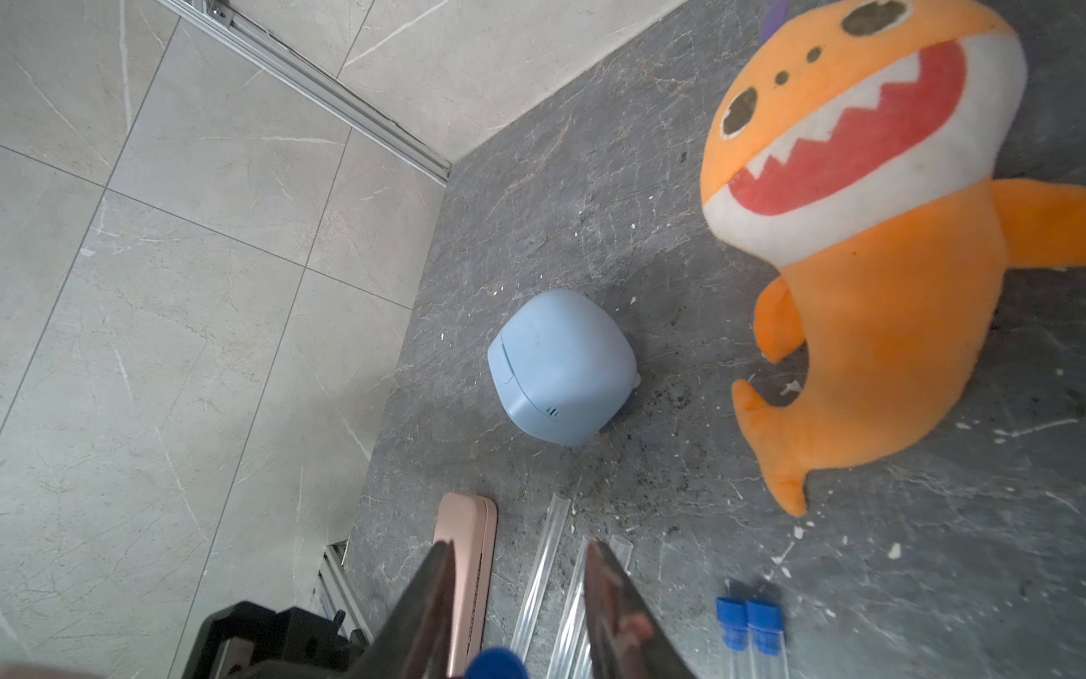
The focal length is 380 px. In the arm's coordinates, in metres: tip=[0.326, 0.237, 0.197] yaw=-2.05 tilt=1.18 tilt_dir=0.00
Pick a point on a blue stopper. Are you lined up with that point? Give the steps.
Blue stopper: pixel (729, 609)
Spot straight below the gripper: (525, 556)
Error right in the picture ≈ -0.027 m (as if seen from straight overhead; perspective puts the point's pixel right of the landing spot)
Error up in the picture ≈ -0.021 m
Picture right, in the arm's axes = (cos(yaw), sin(yaw)) = (cos(-2.05), sin(-2.05)) = (-0.461, -0.887)
Picture up, in the arm's axes = (-sin(yaw), cos(yaw)) = (0.887, -0.461)
Move = error right · picture right + error up · picture up = -0.027 · (-0.461, -0.887) + (-0.021) · (0.887, -0.461) = (-0.006, 0.034) m
Target = tip + move = (0.326, 0.237) + (-0.006, 0.034) = (0.320, 0.271) m
Length of the move = √((-0.006)² + 0.034²) = 0.035 m
Lined up (within 0.02 m)? 0.035 ≥ 0.02, so no
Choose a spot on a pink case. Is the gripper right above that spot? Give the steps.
Pink case: pixel (465, 512)
Spot straight below the gripper: (525, 556)
Error right in the picture ≈ -0.259 m
Error up in the picture ≈ 0.038 m
Picture right, in the arm's axes = (cos(yaw), sin(yaw)) = (cos(-2.05), sin(-2.05)) = (-0.461, -0.887)
Picture up, in the arm's axes = (-sin(yaw), cos(yaw)) = (0.887, -0.461)
Move = error right · picture right + error up · picture up = -0.259 · (-0.461, -0.887) + 0.038 · (0.887, -0.461) = (0.153, 0.212) m
Target = tip + move = (0.326, 0.237) + (0.153, 0.212) = (0.479, 0.449) m
Length of the move = √(0.153² + 0.212²) = 0.261 m
Lined up (within 0.02 m)? 0.261 ≥ 0.02, so no
